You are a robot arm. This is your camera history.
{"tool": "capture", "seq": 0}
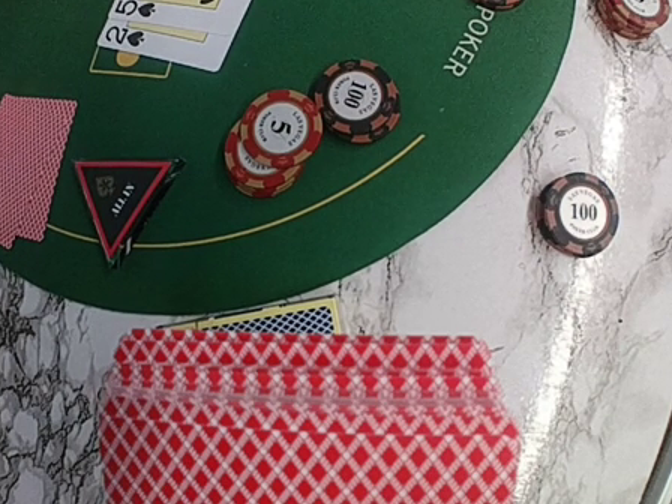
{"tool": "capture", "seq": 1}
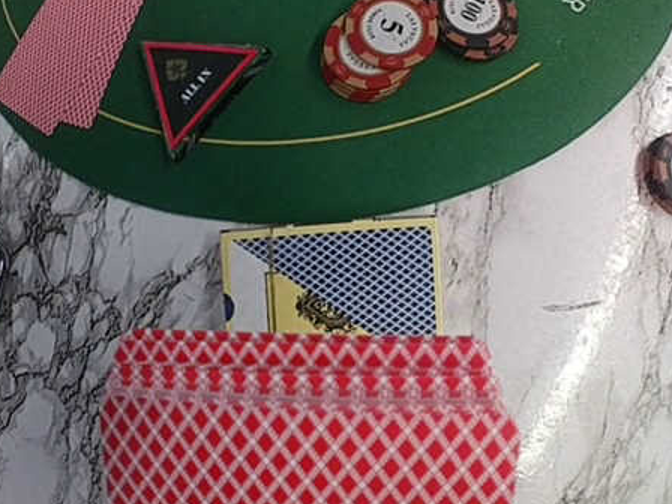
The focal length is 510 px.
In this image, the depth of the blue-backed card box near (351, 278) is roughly 20.2 cm.
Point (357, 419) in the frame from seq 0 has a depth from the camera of 6.2 cm.
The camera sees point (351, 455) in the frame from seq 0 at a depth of 6.2 cm.
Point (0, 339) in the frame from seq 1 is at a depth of 24.3 cm.
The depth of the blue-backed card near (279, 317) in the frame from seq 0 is 23.0 cm.
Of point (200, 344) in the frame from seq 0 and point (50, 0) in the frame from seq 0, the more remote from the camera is point (50, 0) in the frame from seq 0.
